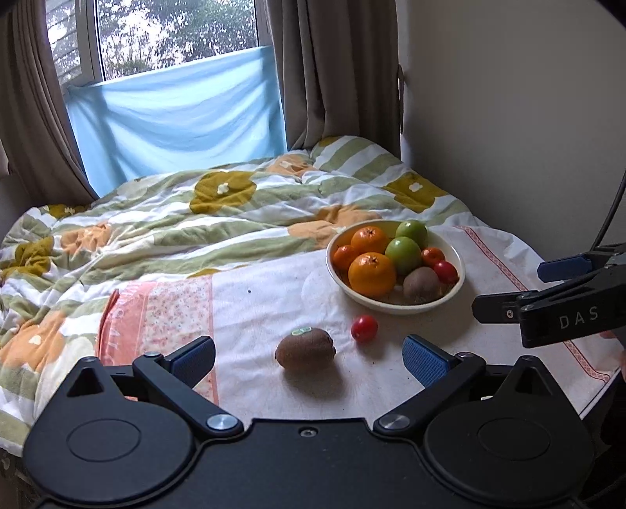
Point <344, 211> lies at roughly 90.5 cm from the camera.
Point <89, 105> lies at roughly 103.0 cm from the camera.
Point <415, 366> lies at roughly 12.1 cm from the camera.
